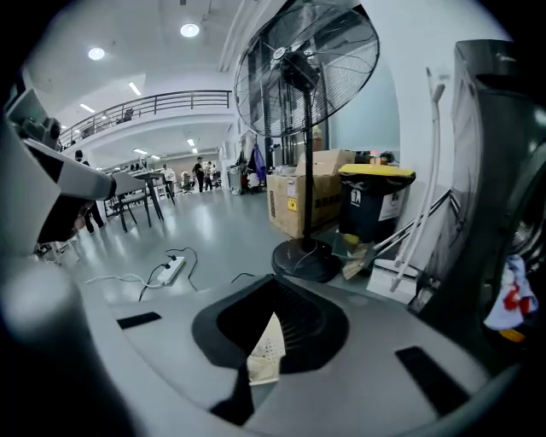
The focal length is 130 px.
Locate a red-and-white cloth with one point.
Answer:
[510, 300]

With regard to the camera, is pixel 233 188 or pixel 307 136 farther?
pixel 233 188

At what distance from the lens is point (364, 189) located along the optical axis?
64.5 cm

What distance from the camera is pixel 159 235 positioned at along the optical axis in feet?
3.702

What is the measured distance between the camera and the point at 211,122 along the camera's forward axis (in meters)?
3.613

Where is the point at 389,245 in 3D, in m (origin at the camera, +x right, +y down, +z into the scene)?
(0.618, 0.172, 0.556)

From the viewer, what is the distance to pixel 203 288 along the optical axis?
0.566m

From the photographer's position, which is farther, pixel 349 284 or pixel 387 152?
pixel 387 152

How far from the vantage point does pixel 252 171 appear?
2883 mm

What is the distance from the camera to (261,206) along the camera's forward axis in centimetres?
195.5

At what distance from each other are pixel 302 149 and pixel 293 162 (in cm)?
30.0

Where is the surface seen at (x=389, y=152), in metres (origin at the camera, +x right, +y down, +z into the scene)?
(1.104, -0.593, 0.937)

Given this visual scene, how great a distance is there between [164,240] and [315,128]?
1.943 meters

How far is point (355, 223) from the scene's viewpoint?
79.2 centimetres

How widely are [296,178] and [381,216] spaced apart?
56.8 centimetres

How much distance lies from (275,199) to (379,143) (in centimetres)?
118.6

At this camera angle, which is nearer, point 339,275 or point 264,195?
point 339,275

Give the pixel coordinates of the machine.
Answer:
[500,157]

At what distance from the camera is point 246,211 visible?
5.787ft
